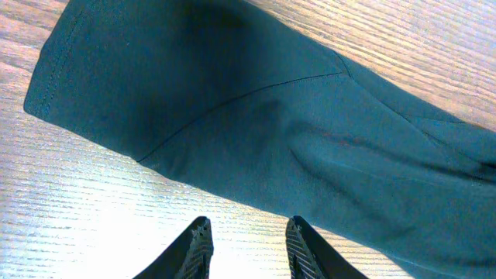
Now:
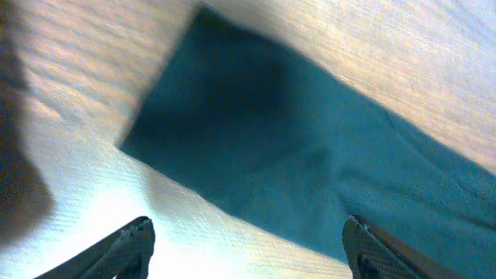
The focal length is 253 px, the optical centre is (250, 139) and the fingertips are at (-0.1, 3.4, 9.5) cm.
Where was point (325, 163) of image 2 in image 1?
[273, 116]
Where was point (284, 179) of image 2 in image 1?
[227, 135]
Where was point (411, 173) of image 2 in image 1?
[370, 123]
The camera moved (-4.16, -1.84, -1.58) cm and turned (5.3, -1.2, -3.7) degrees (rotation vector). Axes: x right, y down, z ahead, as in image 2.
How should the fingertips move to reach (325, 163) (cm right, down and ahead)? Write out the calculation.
Match in image 1: (273, 116)
Lens distortion: small
Without the rotation = (273, 116) rotated by (-5.3, 1.2, 3.7) degrees = (279, 141)
Parallax in x = 279 - 325 = -46 px
Pixels from centre = 279 - 250 = 29 px
Depth = (focal length × move right - pixels from centre × move ahead) / parallax = (253 × (-4.16) - 29 × (-1.58)) / (-46) = (-1052.48 - (-45.82)) / (-46) = -1006.66 / (-46) = 21.9 cm
Right of the camera = (x - centre x) × depth / focal length = (325 - 250) × 21.9 / 253 = 6.5 cm
Down from the camera = (y - centre y) × depth / focal length = (163 - 139) × 21.9 / 253 = 2.1 cm
Offset = (right, down, depth) - fingertips = (6.5, 2.1, 21.9) - (-0.1, 3.4, 9.5) = (6.6, -1.3, 12.4) cm
Between the fingers? no
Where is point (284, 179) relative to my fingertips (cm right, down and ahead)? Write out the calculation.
Match in image 1: (227, 135)
Lens distortion: small
Without the rotation = (227, 135) rotated by (-5.3, 1.2, 3.7) degrees = (232, 157)
Parallax in x = 232 - 284 = -52 px
Pixels from centre = 232 - 250 = -18 px
Depth = (focal length × move right - pixels from centre × move ahead) / parallax = (253 × (-4.16) - (-18) × (-1.58)) / (-52) = (-1052.48 - 28.44) / (-52) = -1080.92 / (-52) = 20.8 cm
Right of the camera = (x - centre x) × depth / focal length = (284 - 250) × 20.8 / 253 = 2.8 cm
Down from the camera = (y - centre y) × depth / focal length = (179 - 139) × 20.8 / 253 = 3.3 cm
Offset = (right, down, depth) - fingertips = (2.8, 3.3, 20.8) - (-0.1, 3.4, 9.5) = (2.9, -0.1, 11.3) cm
Between the fingers? no
